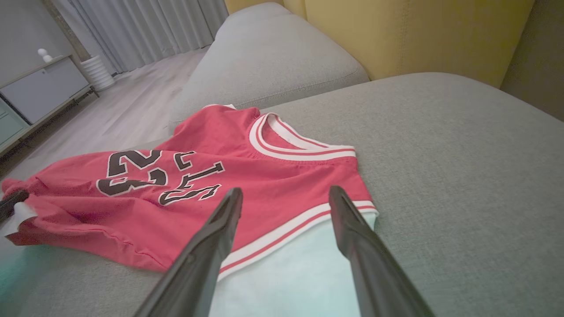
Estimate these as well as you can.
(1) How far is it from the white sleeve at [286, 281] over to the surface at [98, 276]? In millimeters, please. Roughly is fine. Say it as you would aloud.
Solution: one hundred eighty-four millimetres
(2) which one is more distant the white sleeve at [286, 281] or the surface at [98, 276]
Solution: the surface at [98, 276]
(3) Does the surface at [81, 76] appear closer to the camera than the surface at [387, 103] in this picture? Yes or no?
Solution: no
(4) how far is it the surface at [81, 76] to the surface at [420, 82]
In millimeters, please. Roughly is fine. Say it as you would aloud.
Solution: three thousand two hundred fifty-four millimetres
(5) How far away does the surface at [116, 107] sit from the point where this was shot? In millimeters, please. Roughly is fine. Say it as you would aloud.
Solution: two thousand three millimetres
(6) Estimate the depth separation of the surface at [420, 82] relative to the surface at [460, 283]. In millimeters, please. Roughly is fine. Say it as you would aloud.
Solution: two hundred eleven millimetres
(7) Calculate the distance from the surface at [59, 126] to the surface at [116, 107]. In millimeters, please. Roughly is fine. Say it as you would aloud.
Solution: six hundred sixty-two millimetres
